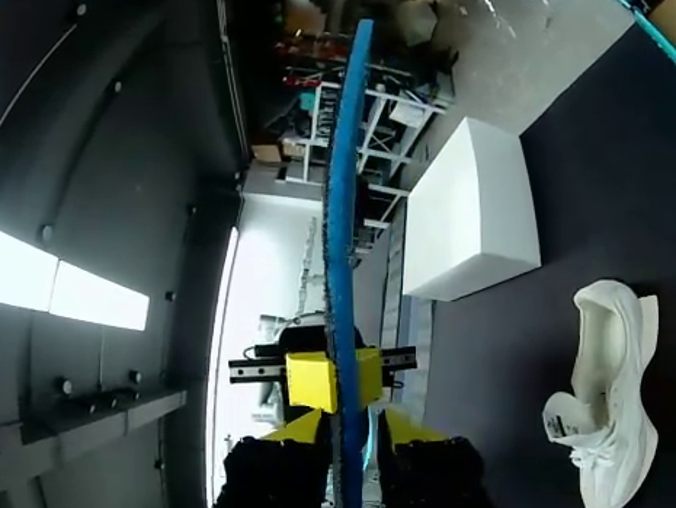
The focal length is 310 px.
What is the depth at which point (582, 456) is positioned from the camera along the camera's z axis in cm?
19.7

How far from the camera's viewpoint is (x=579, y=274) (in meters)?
0.36

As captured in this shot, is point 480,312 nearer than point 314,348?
No

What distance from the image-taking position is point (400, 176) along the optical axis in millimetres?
4524

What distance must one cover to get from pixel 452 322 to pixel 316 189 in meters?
4.76

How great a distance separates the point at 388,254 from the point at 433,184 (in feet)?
3.02

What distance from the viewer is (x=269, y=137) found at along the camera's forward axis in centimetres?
455.4

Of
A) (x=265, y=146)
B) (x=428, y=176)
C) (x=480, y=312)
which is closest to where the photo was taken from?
(x=480, y=312)

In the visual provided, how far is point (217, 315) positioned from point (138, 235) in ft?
6.13

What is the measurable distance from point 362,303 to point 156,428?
14.014ft

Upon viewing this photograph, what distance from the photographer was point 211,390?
13.625 feet

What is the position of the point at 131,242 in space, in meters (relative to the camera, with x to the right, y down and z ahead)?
(-2.530, -0.237, 3.141)

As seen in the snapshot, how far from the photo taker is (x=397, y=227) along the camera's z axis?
1.52 meters

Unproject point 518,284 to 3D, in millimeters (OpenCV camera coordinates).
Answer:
(351, 50, 521)

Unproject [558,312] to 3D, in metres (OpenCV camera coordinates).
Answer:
(0.358, 0.082, 0.396)

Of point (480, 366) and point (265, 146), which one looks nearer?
point (480, 366)

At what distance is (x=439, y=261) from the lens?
0.60 meters

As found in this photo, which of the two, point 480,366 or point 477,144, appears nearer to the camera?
point 477,144

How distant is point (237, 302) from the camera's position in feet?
15.74

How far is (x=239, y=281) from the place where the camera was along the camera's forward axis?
4899 mm

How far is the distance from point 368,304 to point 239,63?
12.008 ft

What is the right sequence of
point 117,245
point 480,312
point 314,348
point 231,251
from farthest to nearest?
point 231,251, point 117,245, point 480,312, point 314,348

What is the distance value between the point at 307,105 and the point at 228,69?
1.24 m
